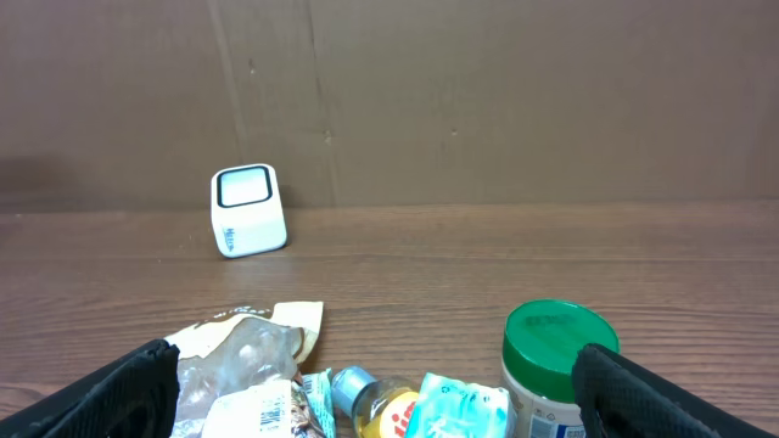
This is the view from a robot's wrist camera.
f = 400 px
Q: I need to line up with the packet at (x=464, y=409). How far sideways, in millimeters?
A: Right by 41 mm.
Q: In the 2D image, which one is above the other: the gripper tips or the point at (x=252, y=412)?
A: The gripper tips.
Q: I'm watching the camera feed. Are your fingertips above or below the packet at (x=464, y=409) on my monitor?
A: Above.
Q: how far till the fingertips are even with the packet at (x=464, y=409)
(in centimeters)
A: 7.7 cm.
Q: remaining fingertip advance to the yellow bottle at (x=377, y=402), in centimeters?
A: 11.2 cm.
